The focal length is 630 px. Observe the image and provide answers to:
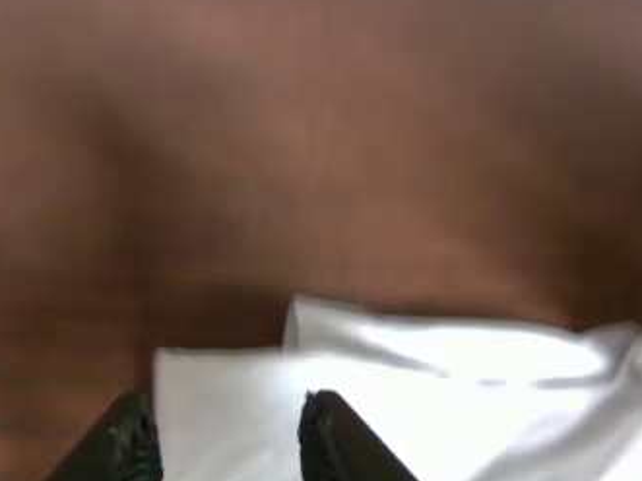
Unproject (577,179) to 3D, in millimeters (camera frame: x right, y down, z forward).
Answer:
(111, -27, 293)

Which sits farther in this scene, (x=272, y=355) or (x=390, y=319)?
(x=390, y=319)

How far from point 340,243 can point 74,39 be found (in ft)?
0.432

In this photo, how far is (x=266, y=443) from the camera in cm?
19.3

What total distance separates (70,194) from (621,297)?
0.729 feet

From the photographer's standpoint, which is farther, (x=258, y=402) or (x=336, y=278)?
(x=336, y=278)

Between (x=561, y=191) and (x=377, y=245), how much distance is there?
0.094m

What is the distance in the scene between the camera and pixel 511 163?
0.931ft

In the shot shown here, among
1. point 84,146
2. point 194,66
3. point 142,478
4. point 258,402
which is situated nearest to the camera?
point 142,478

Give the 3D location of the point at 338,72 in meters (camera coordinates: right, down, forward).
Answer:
(0.007, -0.072, 0.271)

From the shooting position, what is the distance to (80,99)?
0.744 feet

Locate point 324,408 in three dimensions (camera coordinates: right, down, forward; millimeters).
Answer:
(0, 23, 88)

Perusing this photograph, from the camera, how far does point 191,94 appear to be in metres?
0.244

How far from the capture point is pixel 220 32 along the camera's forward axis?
0.851ft

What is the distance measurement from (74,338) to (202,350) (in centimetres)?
4.2

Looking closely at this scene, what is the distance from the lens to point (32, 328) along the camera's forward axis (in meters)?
0.194

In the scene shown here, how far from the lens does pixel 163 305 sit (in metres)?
0.211

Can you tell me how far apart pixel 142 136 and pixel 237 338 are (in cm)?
8.3

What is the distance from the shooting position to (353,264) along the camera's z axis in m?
0.241

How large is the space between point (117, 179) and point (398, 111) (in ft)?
0.405

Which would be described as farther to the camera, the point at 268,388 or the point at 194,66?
the point at 194,66

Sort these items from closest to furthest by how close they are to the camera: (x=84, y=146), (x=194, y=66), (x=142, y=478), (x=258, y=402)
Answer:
(x=142, y=478) → (x=258, y=402) → (x=84, y=146) → (x=194, y=66)

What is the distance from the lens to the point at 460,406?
217 millimetres
